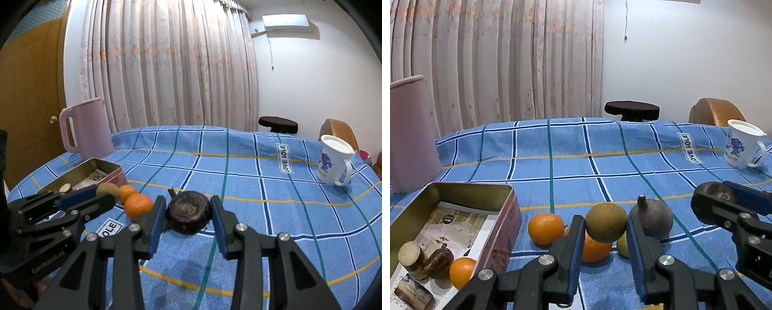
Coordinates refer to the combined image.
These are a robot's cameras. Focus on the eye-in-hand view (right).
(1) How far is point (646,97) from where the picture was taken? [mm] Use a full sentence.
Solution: From the lens, point (646,97) is about 2463 millimetres away.
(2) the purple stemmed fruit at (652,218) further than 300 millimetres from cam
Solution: No.
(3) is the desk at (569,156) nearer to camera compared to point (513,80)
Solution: Yes.
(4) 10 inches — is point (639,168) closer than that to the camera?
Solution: No.
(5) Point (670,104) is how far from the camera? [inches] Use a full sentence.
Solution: The camera is separated from point (670,104) by 93.2 inches.
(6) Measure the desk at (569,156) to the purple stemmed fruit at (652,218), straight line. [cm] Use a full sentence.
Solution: Measured point to point, the desk at (569,156) and the purple stemmed fruit at (652,218) are 24.8 centimetres apart.
